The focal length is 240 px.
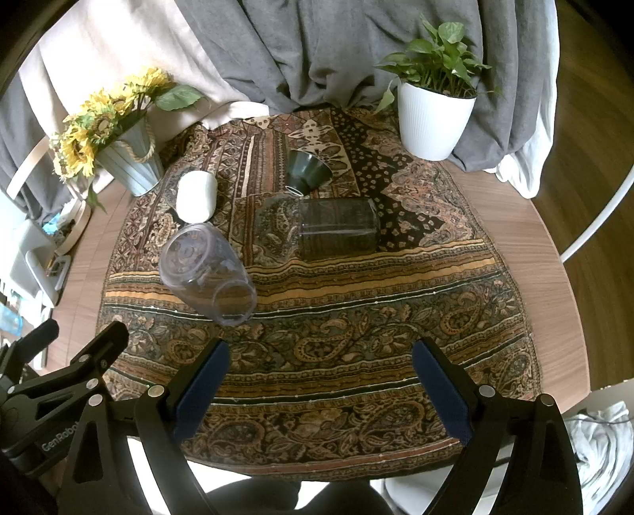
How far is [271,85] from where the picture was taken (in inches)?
15.00

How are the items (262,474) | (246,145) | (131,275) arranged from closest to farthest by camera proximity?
(262,474) < (131,275) < (246,145)

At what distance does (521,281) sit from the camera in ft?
0.883

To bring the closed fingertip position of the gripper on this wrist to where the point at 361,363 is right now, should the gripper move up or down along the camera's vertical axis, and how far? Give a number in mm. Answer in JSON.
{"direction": "down", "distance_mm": 62}

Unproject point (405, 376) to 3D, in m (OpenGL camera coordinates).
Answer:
(0.091, -0.114, -0.233)

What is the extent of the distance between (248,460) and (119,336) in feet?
0.634

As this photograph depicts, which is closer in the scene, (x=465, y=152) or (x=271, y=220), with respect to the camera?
(x=271, y=220)

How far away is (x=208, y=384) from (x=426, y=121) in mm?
441

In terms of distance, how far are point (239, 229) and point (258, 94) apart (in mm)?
393

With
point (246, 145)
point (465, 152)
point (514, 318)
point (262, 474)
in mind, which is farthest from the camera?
point (246, 145)

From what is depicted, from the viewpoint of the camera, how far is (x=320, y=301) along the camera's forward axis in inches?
11.16

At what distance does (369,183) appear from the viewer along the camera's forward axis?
1.227 feet

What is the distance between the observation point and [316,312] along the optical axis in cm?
27.7

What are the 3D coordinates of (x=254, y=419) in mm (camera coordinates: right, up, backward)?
(-70, -160, -222)

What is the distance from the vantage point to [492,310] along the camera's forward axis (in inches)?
10.07

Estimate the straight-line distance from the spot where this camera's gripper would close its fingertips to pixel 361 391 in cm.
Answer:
14.2

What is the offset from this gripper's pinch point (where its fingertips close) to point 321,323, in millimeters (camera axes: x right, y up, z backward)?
(1, -23, -141)

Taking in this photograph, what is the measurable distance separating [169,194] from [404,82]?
1.581ft

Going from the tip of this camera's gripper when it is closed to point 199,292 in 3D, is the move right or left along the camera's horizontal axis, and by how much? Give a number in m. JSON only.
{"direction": "left", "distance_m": 0.102}

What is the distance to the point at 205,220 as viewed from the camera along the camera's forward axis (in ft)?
1.160

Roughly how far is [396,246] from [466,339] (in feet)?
0.495

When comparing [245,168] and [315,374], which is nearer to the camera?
[315,374]

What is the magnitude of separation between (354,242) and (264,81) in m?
0.389

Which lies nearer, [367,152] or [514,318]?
[514,318]

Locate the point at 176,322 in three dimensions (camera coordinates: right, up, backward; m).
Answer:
(-0.192, -0.069, -0.282)

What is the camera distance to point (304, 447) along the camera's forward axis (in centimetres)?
20.4

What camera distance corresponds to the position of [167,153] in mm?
461
